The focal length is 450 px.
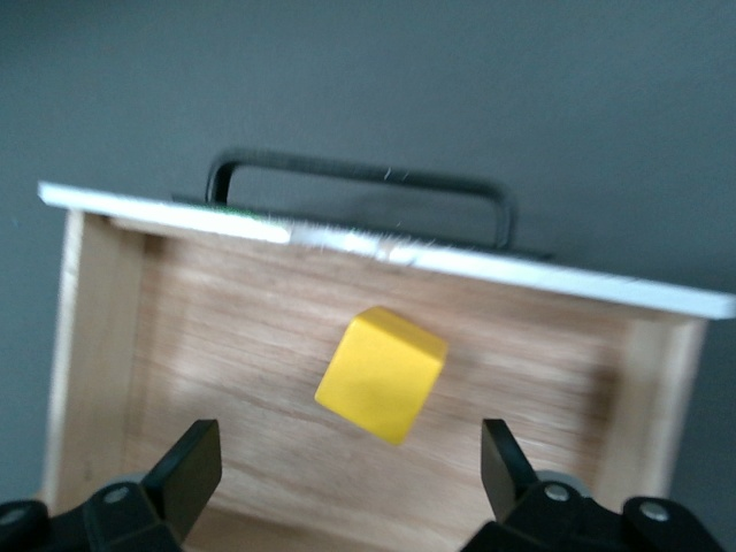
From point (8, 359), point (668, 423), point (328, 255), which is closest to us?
point (668, 423)

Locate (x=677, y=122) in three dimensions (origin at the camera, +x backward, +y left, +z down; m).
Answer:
(-0.314, -0.218, -0.111)

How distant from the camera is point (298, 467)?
0.287 metres

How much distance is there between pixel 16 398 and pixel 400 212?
0.460m

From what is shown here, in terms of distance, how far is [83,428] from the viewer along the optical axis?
0.887 ft

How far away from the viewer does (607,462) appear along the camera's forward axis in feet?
0.788

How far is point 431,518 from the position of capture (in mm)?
273

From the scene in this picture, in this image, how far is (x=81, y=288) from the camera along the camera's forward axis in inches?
9.75

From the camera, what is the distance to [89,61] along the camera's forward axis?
0.397 meters

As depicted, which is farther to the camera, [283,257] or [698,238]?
[698,238]

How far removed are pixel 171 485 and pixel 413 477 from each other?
18.7cm

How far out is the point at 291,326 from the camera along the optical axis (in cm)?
27.8

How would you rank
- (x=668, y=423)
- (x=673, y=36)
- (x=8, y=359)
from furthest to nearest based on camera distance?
(x=8, y=359) → (x=673, y=36) → (x=668, y=423)

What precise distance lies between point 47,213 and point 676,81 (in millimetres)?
550

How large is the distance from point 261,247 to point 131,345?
0.375 ft

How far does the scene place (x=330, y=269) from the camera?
270mm

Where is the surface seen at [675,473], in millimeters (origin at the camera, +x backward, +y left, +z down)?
(-353, -244, 157)

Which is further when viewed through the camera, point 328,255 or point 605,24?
point 605,24

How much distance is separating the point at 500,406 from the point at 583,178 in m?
0.186

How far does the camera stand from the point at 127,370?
0.297 m

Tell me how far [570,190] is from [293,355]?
0.778 feet

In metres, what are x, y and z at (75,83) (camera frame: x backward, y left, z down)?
(-0.403, 0.271, -0.178)

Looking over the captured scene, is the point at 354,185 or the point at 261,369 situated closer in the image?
the point at 261,369
